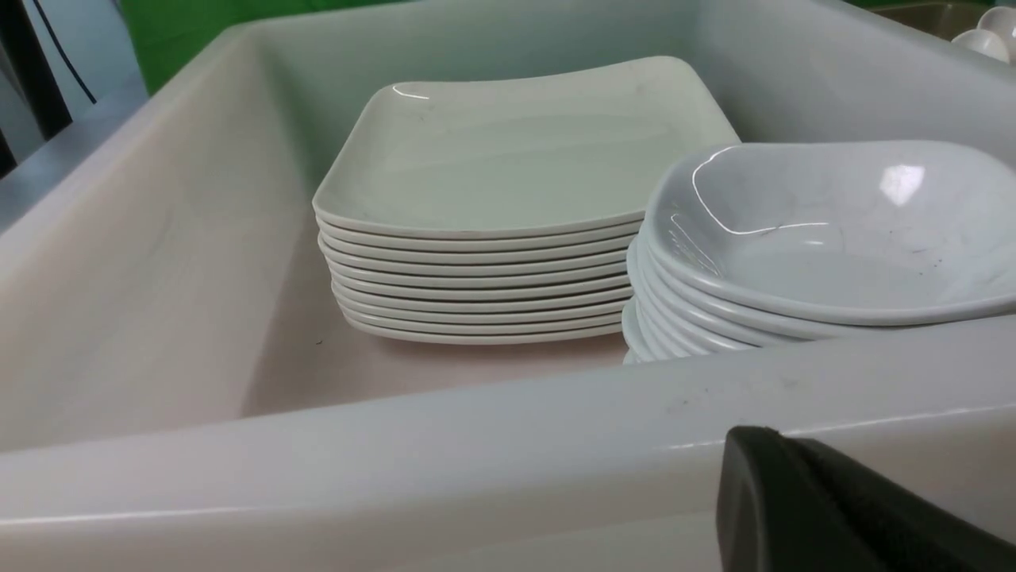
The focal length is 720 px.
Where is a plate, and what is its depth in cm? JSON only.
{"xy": [534, 156], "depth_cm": 46.7}
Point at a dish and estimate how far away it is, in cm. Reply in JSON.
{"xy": [862, 239], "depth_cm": 26.6}
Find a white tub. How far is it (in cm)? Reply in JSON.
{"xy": [175, 330], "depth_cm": 32.5}
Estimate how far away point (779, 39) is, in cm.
45.6
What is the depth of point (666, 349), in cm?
22.9
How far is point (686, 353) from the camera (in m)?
0.223
